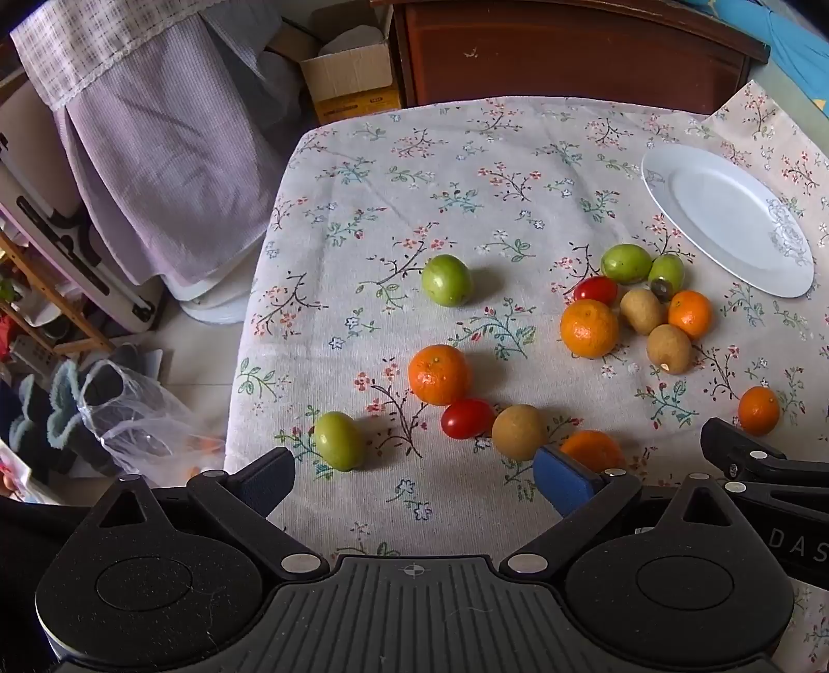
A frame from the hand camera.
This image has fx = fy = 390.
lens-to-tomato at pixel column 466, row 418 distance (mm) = 186
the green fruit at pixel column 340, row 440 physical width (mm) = 25
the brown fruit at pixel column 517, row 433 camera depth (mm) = 174
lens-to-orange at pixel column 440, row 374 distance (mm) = 189
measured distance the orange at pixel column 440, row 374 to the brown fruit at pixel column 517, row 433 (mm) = 47
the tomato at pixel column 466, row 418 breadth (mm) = 27
